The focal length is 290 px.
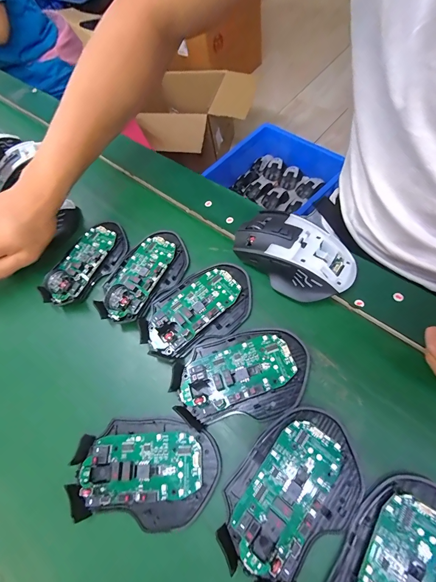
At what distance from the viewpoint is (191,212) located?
0.353 meters

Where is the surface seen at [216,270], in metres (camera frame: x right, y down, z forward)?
(-0.002, -0.021, 0.297)

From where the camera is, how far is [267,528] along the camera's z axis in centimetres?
19.6

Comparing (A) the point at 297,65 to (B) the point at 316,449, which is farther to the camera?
(A) the point at 297,65

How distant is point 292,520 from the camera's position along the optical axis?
0.637ft

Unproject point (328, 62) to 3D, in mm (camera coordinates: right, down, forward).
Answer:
(606, -1248, 1582)

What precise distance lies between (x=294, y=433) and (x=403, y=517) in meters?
0.080

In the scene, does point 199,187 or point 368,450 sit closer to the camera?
point 368,450

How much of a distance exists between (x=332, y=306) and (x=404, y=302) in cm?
6.1

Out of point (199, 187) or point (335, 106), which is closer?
point (199, 187)

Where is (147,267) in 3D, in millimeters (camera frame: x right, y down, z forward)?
(-76, -25, 312)

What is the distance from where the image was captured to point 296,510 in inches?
7.72

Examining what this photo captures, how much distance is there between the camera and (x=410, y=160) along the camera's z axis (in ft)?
0.854

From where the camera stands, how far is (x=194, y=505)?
21.5 centimetres

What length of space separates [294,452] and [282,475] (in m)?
0.018

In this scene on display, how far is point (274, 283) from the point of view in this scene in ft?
0.915

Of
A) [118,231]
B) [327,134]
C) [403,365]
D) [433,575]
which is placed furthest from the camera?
[327,134]

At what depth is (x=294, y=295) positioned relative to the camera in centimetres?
27.2

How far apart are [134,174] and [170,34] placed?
0.153m

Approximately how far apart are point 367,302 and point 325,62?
6.083 feet

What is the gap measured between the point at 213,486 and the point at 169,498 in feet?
0.110

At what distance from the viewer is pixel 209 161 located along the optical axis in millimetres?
1275

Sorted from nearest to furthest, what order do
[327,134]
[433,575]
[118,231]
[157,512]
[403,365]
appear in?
[433,575] < [157,512] < [403,365] < [118,231] < [327,134]
